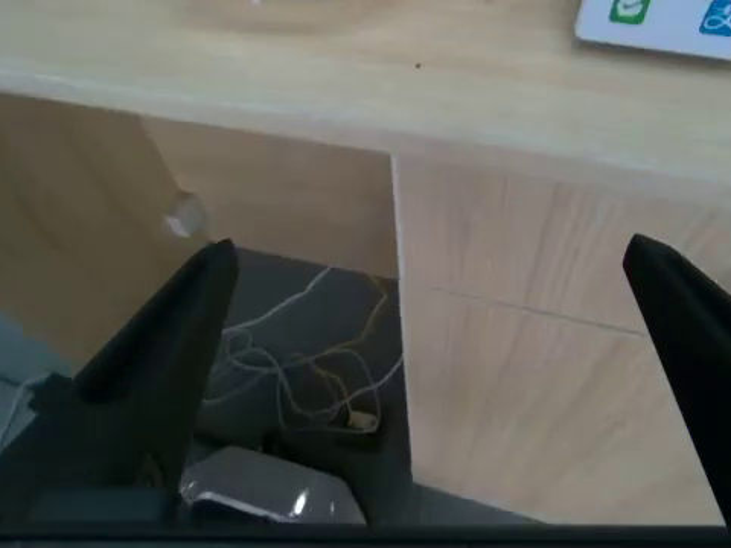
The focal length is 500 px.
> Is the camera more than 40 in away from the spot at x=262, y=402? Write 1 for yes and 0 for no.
1
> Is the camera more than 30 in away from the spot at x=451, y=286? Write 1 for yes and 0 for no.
0
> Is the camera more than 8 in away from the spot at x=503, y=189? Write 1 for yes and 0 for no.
1
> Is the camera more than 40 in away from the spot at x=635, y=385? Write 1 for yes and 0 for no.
0
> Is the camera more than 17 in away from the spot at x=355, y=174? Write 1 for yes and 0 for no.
1
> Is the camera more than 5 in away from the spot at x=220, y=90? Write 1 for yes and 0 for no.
1
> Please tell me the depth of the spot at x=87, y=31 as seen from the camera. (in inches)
I'd estimate 13.9 in.
